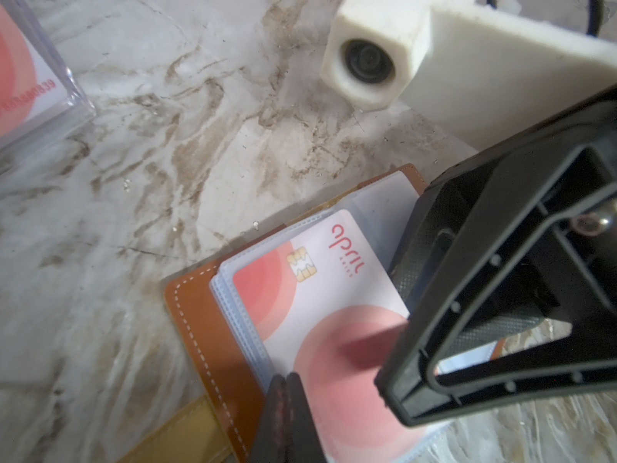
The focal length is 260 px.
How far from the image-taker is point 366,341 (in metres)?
0.101

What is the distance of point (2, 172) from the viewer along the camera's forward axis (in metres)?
0.092

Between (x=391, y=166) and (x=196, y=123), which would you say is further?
(x=391, y=166)

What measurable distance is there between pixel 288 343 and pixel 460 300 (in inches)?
2.31

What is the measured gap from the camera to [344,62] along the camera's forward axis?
0.103 meters

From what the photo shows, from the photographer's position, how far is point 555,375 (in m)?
0.075

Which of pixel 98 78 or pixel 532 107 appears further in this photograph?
pixel 98 78

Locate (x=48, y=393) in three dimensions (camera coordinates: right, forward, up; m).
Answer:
(-0.086, 0.077, -0.050)

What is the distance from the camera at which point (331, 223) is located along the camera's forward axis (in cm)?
11.5

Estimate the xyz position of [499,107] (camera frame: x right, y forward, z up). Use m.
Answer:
(0.068, 0.103, 0.041)

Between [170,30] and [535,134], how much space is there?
0.177 meters

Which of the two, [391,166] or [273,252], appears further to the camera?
[391,166]

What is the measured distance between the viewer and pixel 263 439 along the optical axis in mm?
63

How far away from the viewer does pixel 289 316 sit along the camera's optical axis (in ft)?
0.329

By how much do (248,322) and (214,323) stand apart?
13 mm

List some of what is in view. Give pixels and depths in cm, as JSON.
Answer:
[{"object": "white credit card", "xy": [323, 281], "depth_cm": 10.5}, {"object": "card holder", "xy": [195, 320], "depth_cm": 9.5}]

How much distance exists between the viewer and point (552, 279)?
0.268 ft

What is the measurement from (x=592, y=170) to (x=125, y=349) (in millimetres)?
146
